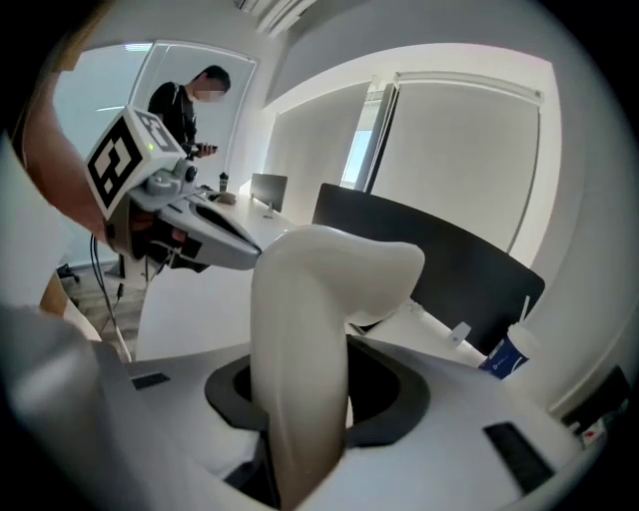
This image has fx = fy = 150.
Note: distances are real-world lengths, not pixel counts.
Prompt: Say how far the spot at (386, 124) is from the spot at (244, 277). Tell me briefly.
Response: ~957 millimetres

Prompt: How much farther away does the spot at (355, 137) sit than the spot at (414, 307)? Tell me briefly.
Response: Approximately 327 millimetres.

Prompt: distance from camera to the spot at (354, 150)? Tell me briefly.
Response: 740 millimetres.

Prompt: Depth order question: does the spot at (383, 227) come after the spot at (386, 124) going away from the camera?
Response: Nope.

Prompt: Camera-to-spot at (309, 142) range? Tell me briefly.
Response: Roughly 959 millimetres.

Prompt: Check: the spot at (244, 277) nearer than 830 millimetres to camera?
Response: Yep.

